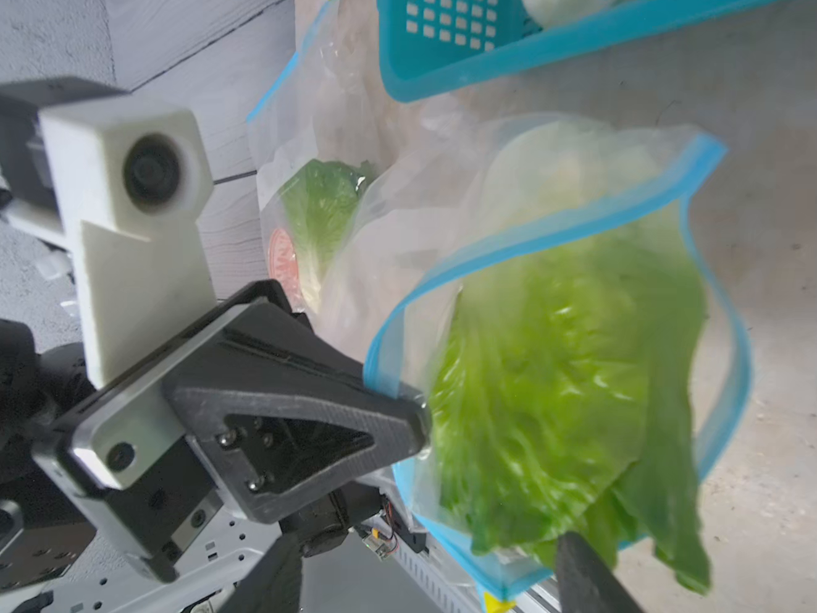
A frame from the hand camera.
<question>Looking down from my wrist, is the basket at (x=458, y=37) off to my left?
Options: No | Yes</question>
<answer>No</answer>
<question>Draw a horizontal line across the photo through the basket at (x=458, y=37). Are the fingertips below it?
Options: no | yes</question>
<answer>yes</answer>
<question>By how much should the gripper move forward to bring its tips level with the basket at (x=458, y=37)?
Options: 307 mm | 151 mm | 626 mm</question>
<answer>307 mm</answer>
